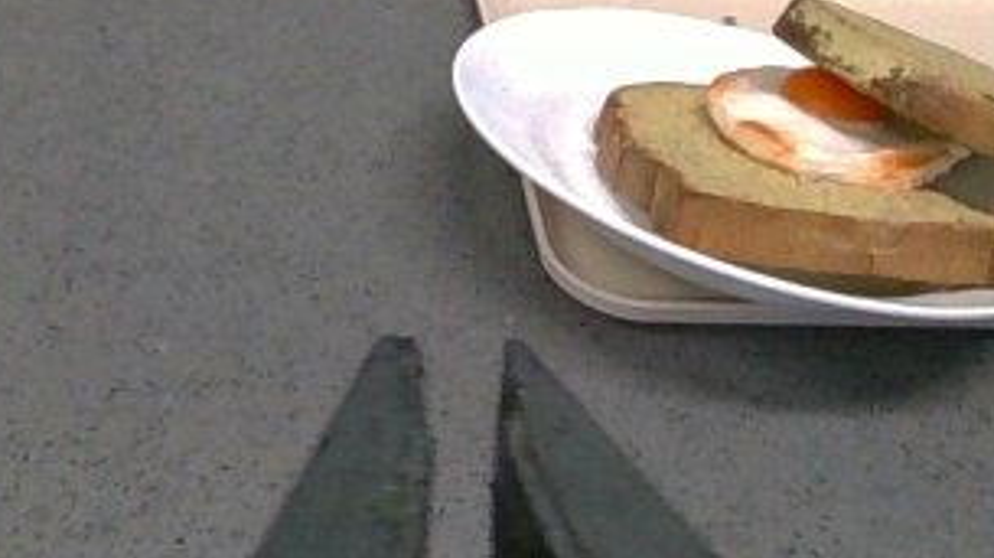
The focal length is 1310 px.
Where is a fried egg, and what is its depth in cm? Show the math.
Position in the image: (800, 119)
Endpoints: (710, 84), (945, 172)
Size in pixels = √((945 − 710)² + (172 − 84)²) = 251 px
Physical size ≈ 8.5 cm
Depth = focal length × physical size ÷ size in pixels = 1310 × 8.5 ÷ 251 = 44.4 cm
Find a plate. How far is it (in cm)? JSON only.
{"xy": [532, 76], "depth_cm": 53.0}
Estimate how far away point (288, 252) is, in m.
0.472
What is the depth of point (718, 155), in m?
0.442
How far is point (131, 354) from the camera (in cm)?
42.2
